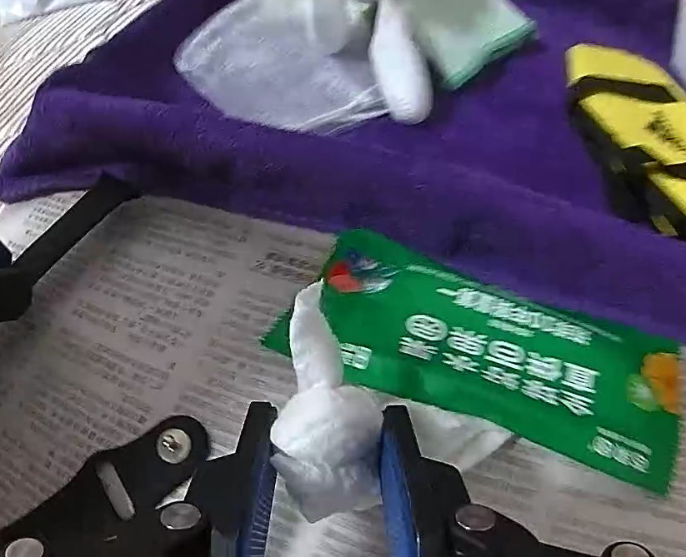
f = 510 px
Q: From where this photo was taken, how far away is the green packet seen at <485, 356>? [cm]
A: 14.0 cm
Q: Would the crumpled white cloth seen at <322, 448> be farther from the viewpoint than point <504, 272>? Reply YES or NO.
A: NO
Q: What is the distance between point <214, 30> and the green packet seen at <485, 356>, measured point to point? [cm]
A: 19.9 cm
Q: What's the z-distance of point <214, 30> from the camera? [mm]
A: 228 mm
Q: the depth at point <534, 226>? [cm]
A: 13.6 cm
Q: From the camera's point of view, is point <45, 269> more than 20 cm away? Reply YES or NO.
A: NO
